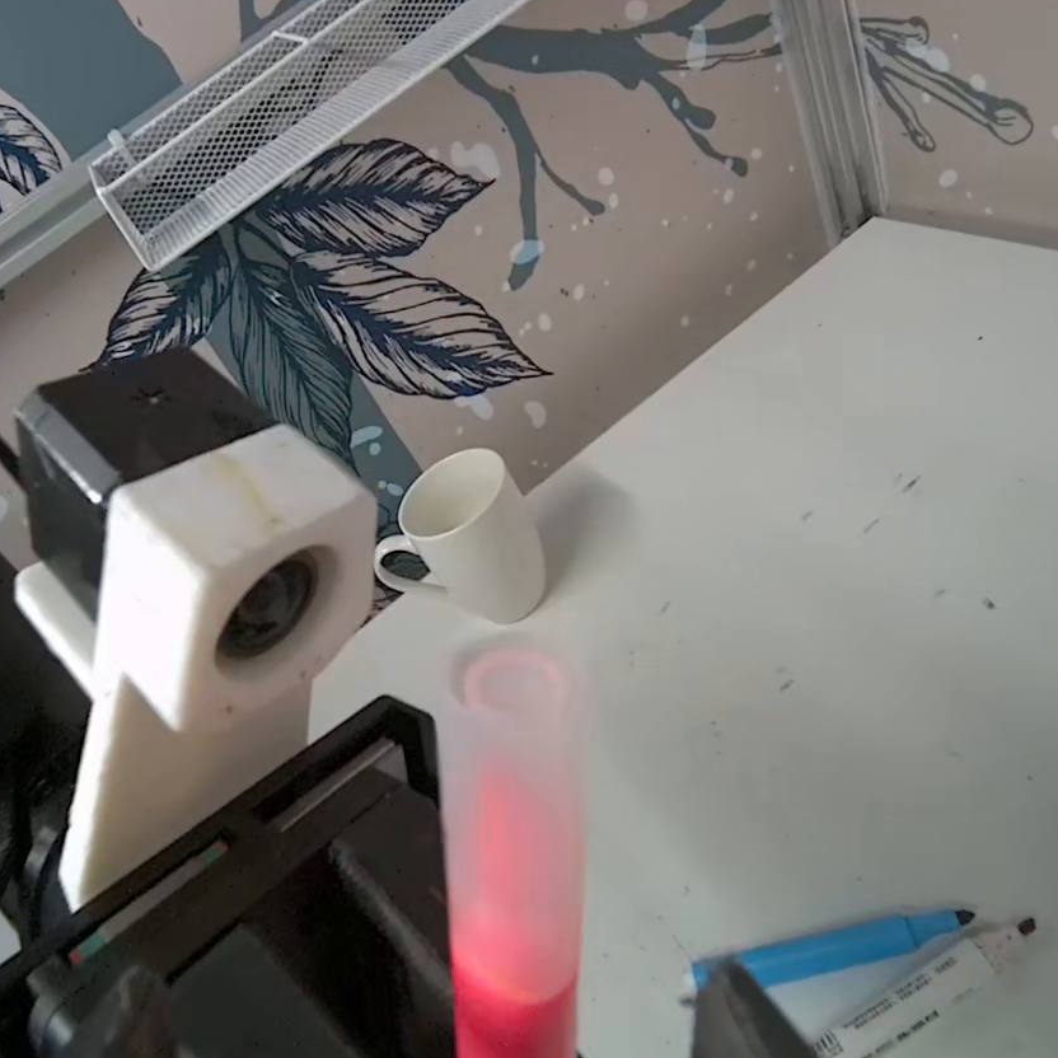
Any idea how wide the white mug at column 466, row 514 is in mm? 103
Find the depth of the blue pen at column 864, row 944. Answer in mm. 367
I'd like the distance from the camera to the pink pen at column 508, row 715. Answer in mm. 81
